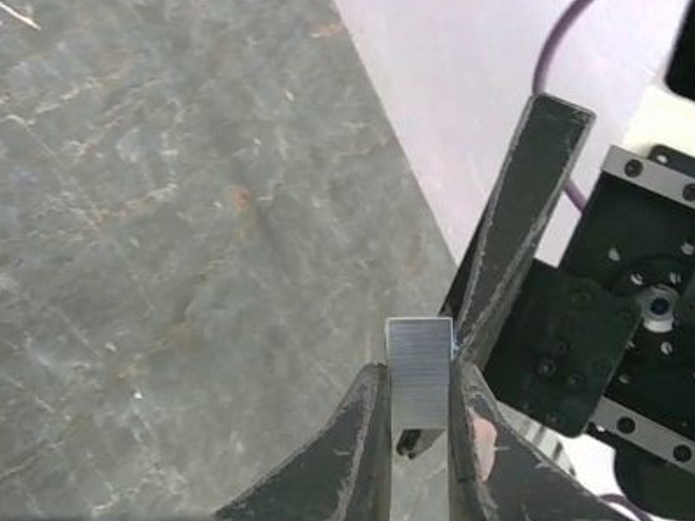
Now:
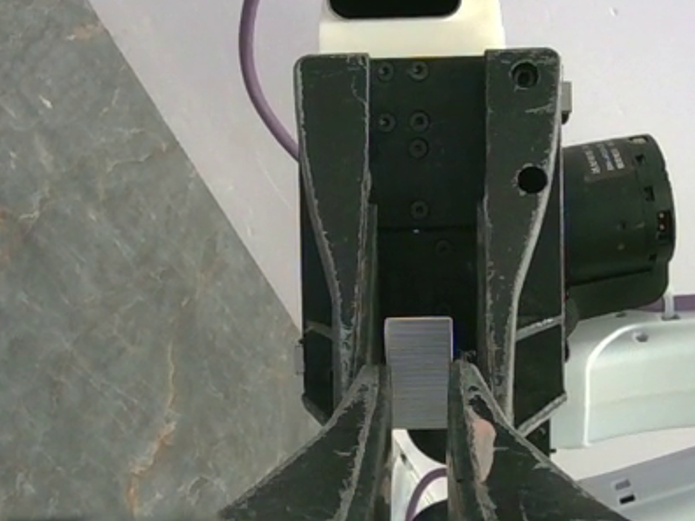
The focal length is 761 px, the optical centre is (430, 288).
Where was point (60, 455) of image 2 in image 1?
[267, 420]
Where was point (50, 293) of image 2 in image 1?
[274, 272]
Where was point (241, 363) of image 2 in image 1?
hidden
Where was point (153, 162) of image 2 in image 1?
[373, 156]
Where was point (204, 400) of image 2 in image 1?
hidden
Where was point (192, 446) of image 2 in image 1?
hidden
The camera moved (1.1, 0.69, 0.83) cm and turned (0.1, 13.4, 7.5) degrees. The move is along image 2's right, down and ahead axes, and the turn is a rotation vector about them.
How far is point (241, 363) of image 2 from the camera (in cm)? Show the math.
Match in image 1: hidden, so can't triangulate
Depth ≈ 55.6 cm
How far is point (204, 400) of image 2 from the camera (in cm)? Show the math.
Match in image 1: hidden, so can't triangulate
Depth ≈ 49.1 cm
